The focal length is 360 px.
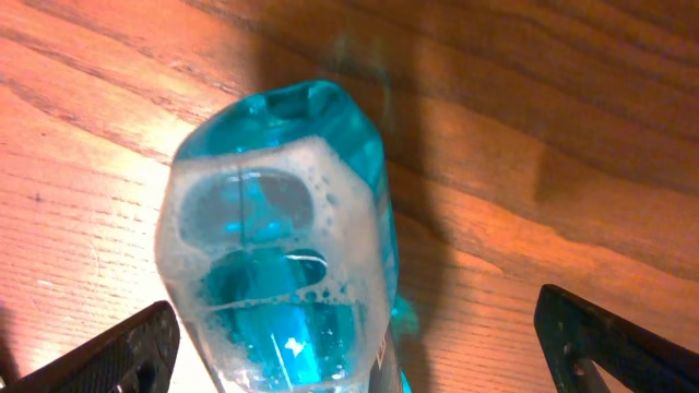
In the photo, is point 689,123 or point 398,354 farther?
point 398,354

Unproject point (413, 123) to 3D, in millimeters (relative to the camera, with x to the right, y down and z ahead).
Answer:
(21, -22, 109)

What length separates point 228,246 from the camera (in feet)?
0.248

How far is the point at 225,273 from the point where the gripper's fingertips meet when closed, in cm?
3.6

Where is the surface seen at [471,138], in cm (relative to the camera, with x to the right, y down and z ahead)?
(3.9, -1.8, 11.1)

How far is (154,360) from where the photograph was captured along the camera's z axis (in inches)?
3.34

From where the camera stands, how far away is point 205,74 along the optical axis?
103mm

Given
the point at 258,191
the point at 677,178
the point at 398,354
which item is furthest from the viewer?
the point at 398,354

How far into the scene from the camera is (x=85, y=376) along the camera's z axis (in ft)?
0.210

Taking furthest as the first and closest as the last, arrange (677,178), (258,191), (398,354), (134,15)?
(398,354)
(677,178)
(134,15)
(258,191)

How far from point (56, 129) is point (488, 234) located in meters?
0.146

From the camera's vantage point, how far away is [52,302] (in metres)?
0.136

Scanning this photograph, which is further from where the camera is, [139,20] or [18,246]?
[18,246]

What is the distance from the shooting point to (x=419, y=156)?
0.113 m

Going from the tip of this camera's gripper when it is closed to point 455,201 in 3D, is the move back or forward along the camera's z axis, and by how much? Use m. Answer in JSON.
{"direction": "forward", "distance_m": 0.025}

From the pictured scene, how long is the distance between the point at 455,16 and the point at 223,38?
6.5cm

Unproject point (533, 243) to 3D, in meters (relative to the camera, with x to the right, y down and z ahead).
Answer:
(0.067, 0.018, 0.127)

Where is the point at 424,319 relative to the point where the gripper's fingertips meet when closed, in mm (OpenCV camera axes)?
(31, 15, 46)

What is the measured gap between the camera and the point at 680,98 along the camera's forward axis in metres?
0.107

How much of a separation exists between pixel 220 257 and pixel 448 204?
3.02 inches

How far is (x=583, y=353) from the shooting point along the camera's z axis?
7.7cm

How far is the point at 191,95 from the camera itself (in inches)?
4.17

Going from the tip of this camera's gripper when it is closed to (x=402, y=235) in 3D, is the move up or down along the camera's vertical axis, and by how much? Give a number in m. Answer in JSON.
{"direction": "up", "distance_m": 0.021}

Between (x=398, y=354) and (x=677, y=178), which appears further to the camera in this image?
(x=398, y=354)

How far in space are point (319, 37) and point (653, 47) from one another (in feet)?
0.314

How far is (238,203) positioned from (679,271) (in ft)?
0.527

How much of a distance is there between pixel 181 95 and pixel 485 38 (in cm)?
9.0
